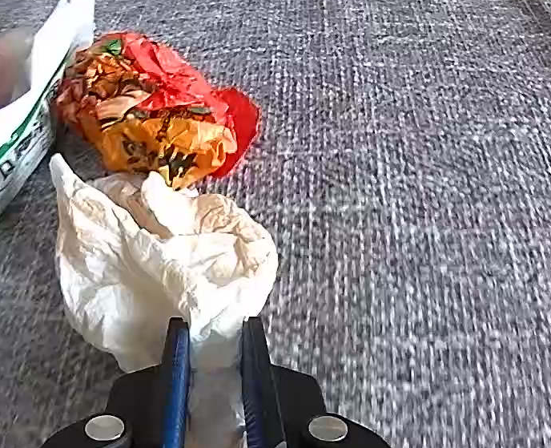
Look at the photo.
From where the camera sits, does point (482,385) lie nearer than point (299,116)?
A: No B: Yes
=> B
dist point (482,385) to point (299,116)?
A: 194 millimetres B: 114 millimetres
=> B
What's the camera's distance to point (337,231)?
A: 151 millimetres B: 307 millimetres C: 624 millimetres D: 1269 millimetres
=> A
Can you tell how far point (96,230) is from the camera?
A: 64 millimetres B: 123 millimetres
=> B
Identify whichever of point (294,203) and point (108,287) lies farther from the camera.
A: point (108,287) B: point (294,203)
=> B
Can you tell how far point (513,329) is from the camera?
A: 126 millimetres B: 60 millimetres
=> A
